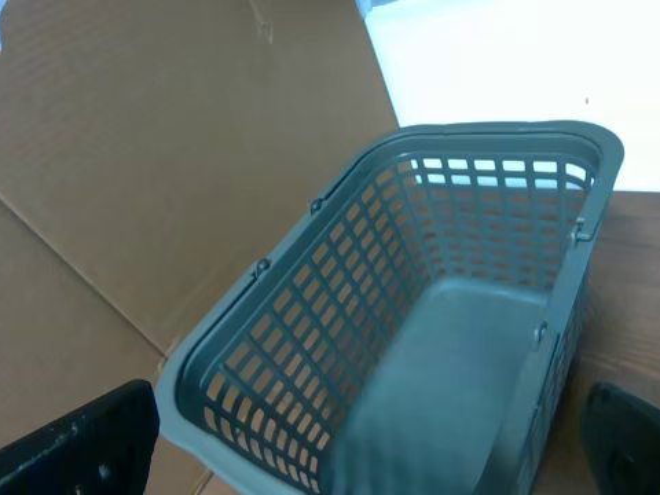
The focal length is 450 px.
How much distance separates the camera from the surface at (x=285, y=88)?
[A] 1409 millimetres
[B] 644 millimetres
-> B
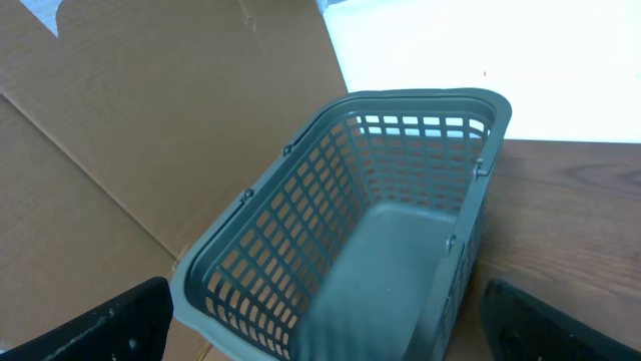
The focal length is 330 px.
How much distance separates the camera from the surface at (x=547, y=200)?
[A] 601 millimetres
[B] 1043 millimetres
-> A
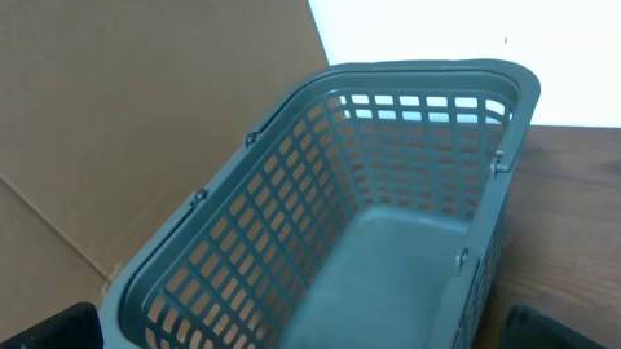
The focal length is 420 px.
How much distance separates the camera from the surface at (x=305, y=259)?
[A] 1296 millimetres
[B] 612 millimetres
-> B
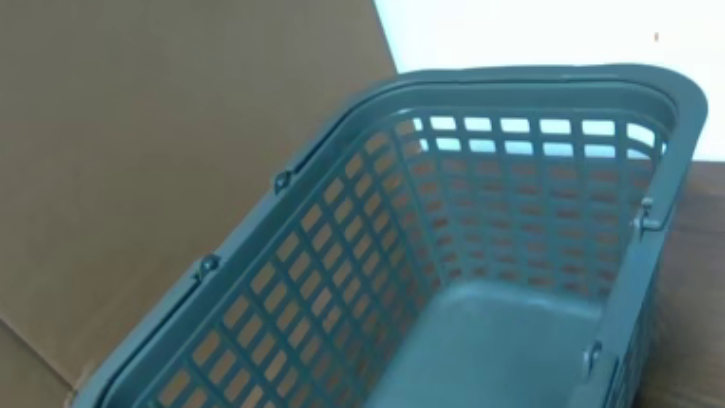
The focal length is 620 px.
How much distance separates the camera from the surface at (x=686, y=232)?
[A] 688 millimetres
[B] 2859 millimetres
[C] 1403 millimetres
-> A
